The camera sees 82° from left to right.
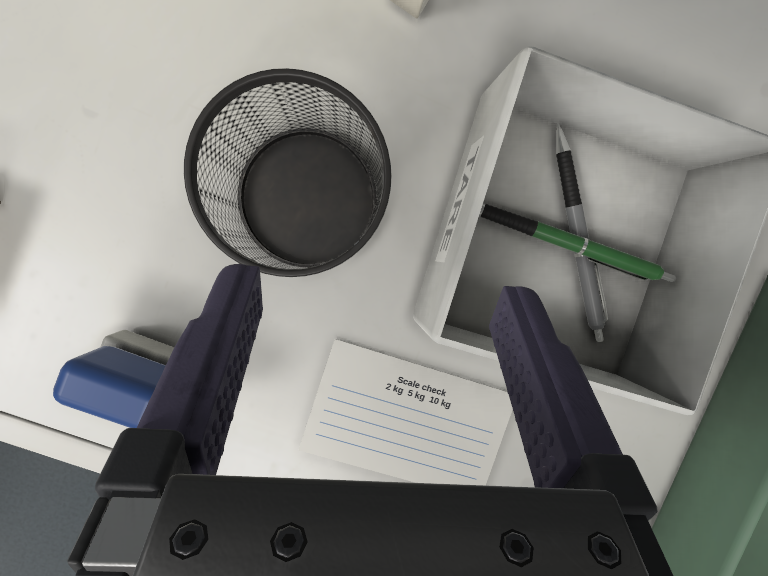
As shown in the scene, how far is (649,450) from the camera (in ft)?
1.013

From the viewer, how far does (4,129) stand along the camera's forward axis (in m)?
0.255

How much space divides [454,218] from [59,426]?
0.271m

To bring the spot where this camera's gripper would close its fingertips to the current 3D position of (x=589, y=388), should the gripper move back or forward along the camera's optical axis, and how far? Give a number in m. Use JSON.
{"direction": "back", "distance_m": 0.030}

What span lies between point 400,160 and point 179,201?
0.137 metres

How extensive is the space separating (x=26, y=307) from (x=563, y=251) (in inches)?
13.11

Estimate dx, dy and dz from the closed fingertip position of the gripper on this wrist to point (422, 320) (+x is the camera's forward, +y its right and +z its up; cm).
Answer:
(11.8, 2.2, -1.5)

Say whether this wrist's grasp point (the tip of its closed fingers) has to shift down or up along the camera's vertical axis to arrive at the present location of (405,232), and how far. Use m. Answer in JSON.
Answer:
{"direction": "up", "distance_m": 0.038}

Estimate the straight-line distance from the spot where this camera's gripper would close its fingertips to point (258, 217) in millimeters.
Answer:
164

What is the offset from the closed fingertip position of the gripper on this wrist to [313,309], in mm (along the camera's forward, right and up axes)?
(150, -44, -11)

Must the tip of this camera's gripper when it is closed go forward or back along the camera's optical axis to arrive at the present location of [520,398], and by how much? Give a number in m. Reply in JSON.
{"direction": "back", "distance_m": 0.020}

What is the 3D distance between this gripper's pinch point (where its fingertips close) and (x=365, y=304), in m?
0.153

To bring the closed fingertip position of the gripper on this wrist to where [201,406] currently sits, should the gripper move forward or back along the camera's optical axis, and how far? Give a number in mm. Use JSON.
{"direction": "back", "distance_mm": 45}

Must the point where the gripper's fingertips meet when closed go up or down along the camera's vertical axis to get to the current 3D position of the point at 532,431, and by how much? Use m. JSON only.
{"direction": "down", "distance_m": 0.030}

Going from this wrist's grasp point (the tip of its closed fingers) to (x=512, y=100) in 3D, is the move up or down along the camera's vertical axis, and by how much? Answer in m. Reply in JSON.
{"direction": "up", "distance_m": 0.092}

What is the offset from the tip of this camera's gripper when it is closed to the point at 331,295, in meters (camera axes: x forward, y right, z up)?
(0.150, -0.032, -0.002)

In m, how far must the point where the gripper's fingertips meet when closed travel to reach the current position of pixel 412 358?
0.165

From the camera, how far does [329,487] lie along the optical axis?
0.066m

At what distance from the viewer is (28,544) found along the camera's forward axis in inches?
44.12

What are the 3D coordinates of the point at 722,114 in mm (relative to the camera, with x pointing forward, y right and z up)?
(292, 223, 114)
